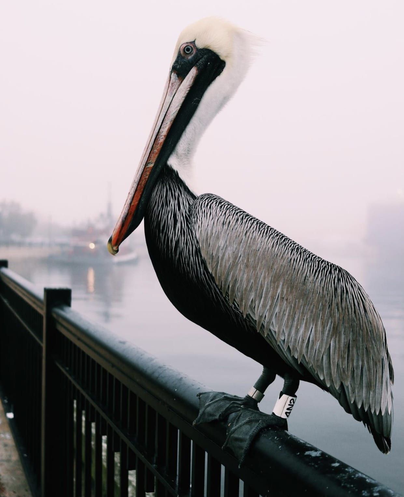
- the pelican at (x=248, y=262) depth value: 1309mm.
